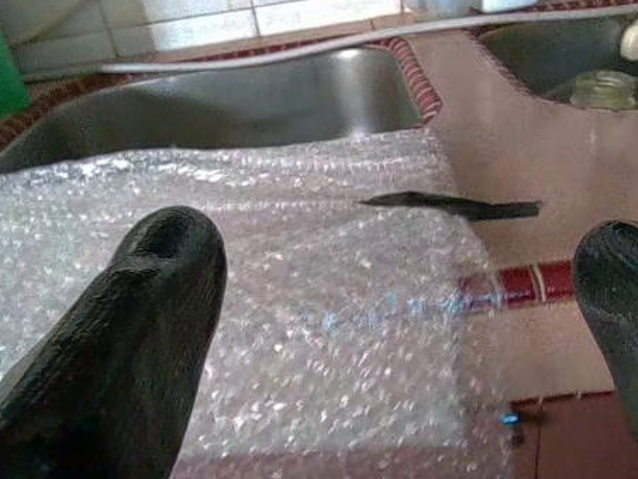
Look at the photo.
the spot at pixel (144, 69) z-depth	68 cm
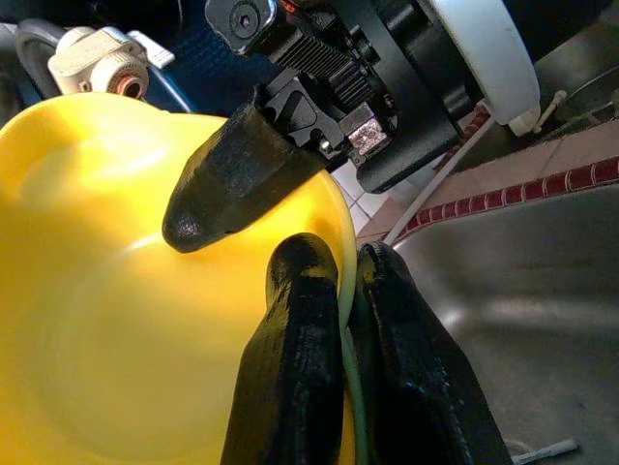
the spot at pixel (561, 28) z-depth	8 cm
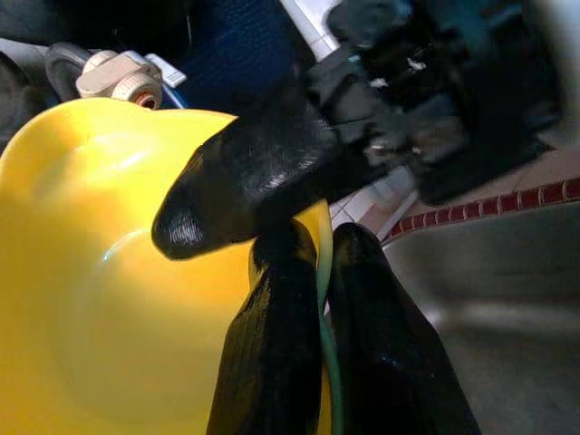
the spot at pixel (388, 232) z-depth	48 cm
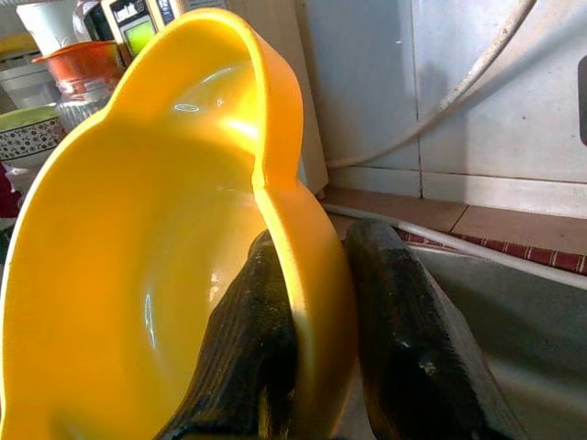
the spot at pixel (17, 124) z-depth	41 cm
